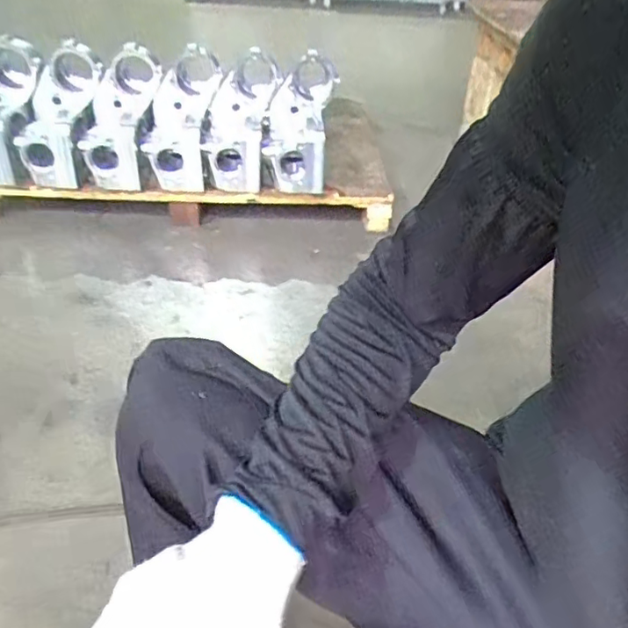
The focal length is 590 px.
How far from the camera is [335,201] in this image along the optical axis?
1.682 meters

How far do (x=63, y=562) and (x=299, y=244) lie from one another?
3.214 feet

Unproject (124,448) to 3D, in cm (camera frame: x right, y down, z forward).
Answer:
(-14.4, 10.2, 44.7)

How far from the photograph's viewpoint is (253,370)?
0.449 metres

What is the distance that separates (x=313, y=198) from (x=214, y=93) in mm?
382

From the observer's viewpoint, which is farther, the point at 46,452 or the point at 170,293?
the point at 170,293

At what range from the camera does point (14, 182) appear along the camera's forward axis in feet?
5.381

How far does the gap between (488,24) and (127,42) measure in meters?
1.101

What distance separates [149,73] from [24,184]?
0.459m

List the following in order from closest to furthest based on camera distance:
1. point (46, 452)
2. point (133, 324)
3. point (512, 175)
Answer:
1. point (512, 175)
2. point (46, 452)
3. point (133, 324)

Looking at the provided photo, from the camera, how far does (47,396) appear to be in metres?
1.113

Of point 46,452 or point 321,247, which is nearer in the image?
point 46,452

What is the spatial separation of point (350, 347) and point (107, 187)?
56.17 inches

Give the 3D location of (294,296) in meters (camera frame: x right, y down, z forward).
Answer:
(-0.047, -0.042, 1.429)

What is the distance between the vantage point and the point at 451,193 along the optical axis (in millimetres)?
349

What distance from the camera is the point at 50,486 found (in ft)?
3.081

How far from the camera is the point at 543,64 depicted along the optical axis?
0.955 feet

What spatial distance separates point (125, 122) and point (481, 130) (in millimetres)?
1463

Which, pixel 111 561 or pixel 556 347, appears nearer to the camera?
pixel 556 347

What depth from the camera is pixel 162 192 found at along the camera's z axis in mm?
1650

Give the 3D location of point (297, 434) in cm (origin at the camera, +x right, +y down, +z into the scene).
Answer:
(-1.0, 7.4, 36.0)

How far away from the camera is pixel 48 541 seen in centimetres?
86.6

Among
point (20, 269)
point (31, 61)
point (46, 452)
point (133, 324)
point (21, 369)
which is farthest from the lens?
point (31, 61)
